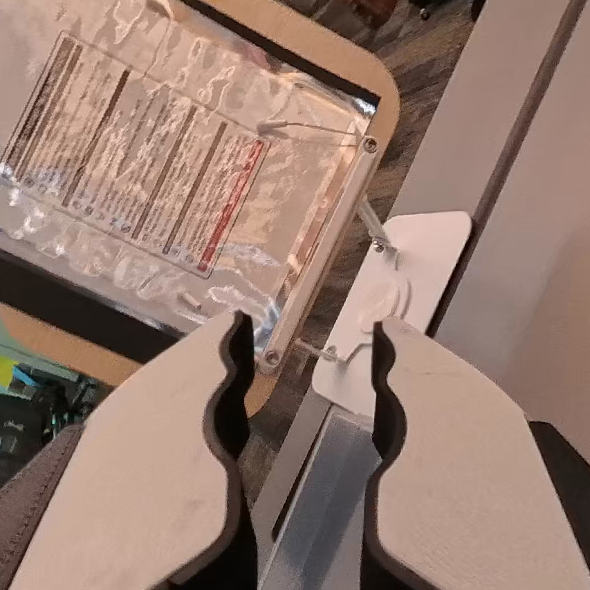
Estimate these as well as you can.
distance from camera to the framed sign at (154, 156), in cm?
~46.8 centimeters
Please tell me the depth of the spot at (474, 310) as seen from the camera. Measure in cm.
~48.1 centimeters
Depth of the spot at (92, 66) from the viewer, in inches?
~18.3 inches
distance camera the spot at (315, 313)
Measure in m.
~2.329 meters
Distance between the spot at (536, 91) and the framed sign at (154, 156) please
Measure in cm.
~36.4 centimeters
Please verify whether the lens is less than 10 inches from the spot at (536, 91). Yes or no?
No
